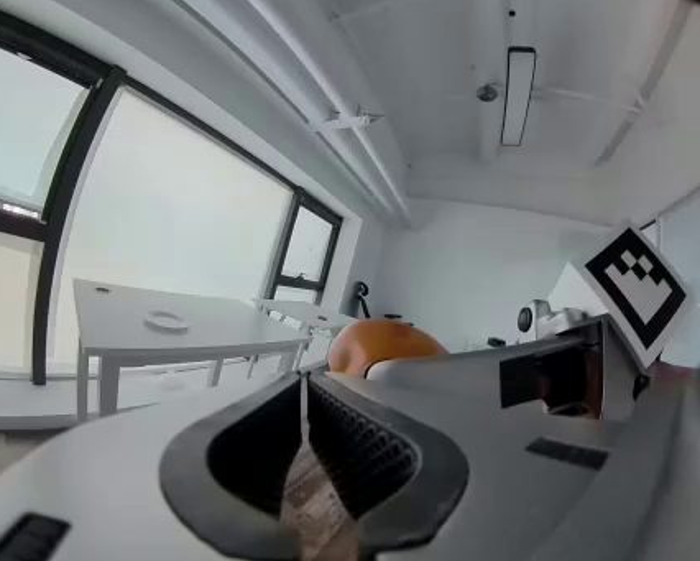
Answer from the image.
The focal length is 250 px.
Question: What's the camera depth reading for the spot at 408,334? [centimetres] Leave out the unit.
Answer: 14

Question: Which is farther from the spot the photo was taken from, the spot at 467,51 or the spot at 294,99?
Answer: spot at 467,51

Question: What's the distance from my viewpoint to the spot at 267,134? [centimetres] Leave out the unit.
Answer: 132

